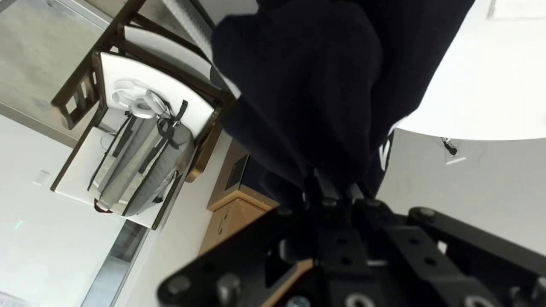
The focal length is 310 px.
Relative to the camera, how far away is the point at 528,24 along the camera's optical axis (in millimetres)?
534

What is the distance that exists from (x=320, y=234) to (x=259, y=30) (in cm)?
13.5

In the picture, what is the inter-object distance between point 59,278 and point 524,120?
10.744ft

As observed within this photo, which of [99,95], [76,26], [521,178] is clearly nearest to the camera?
[521,178]

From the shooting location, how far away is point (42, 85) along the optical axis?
8.057 feet

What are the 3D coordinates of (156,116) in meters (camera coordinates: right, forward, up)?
(-0.506, 1.352, 0.163)

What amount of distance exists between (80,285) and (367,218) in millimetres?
3312

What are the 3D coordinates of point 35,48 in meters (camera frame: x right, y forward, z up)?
(-1.607, 2.111, 0.715)

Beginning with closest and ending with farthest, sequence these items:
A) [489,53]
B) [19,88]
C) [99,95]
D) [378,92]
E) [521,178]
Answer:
[378,92] < [489,53] < [521,178] < [99,95] < [19,88]

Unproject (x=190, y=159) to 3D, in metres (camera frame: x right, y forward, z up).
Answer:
(-0.387, 1.447, -0.023)

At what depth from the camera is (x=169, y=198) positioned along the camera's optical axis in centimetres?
147.1

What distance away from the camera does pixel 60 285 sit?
2.646 m

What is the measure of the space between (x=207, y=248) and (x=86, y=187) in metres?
0.582

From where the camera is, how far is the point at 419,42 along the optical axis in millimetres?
187

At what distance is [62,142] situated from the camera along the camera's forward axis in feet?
9.744

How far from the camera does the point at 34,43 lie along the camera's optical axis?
207.2cm

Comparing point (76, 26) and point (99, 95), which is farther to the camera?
point (76, 26)

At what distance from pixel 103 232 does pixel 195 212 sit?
6.164 ft

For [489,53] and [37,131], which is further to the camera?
[37,131]

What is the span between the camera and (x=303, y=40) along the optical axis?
0.607 ft

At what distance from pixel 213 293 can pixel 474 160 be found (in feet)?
4.432

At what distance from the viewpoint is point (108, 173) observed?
1.313 m

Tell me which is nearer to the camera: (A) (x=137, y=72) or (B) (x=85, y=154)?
(A) (x=137, y=72)
